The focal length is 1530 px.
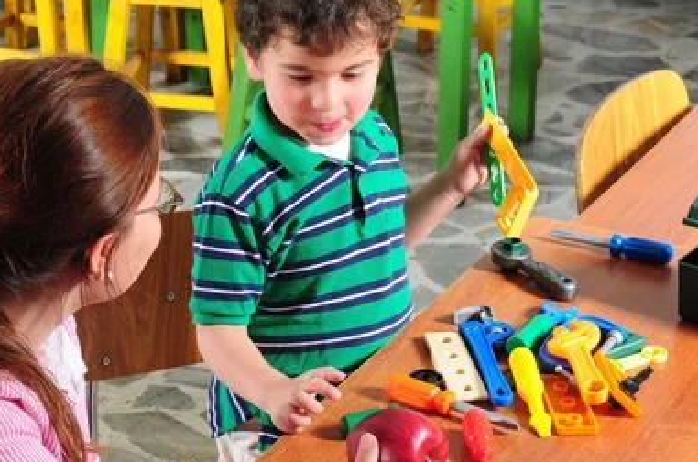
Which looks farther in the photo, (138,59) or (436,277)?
(138,59)

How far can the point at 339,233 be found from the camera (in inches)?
79.1

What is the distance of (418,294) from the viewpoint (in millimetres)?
3614

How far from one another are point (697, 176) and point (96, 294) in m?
1.03

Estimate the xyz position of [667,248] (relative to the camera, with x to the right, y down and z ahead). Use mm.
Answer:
(402, 22, 1939)

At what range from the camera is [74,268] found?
1422 mm

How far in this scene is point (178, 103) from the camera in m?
4.26

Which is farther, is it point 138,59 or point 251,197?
point 138,59

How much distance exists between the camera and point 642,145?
2405mm

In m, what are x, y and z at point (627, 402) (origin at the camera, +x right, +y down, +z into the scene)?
(0.29, 0.18, 1.62)

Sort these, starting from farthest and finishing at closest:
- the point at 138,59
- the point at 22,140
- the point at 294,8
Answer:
the point at 138,59
the point at 294,8
the point at 22,140

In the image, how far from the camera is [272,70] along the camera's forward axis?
1916mm

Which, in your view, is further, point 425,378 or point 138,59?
point 138,59

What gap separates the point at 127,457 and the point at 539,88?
2.27 m

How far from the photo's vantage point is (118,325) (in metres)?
2.02

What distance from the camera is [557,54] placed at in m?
5.11

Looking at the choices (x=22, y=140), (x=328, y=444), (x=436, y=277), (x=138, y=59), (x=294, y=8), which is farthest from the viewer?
(x=138, y=59)

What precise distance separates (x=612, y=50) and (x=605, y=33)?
0.16 meters

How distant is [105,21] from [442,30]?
974mm

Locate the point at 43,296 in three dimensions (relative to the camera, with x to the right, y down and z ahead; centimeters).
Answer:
(-29, 6, 143)

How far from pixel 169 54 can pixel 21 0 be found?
2.17ft

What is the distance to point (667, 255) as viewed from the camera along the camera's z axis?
6.35ft

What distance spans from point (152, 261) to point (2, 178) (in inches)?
27.1
